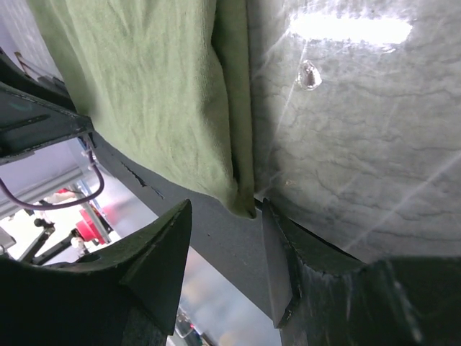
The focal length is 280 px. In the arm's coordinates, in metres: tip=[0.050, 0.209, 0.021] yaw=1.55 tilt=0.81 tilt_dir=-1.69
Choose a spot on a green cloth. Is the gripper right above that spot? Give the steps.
Green cloth: pixel (155, 68)
Spot straight below the gripper: (226, 206)
Offset right in the picture ~ -0.052 m
Offset up in the picture ~ 0.056 m
Picture right, in the arm's axes = (cos(yaw), sin(yaw)) = (cos(1.55), sin(1.55)) = (0.021, 1.000)
Picture up, in the arm's axes = (-sin(yaw), cos(yaw)) = (-1.000, 0.021)
Move = offset right * picture right + offset up * picture up = -0.052 * (0.021, 1.000) + 0.056 * (-1.000, 0.021) = (-0.057, -0.051) m
New position = tip + move = (0.050, 0.209) + (-0.057, -0.051) = (-0.007, 0.158) m
Length of the move = sqrt((-0.057)**2 + (-0.051)**2) = 0.076 m
Lined up (within 0.02 m)? 0.076 >= 0.02, so no
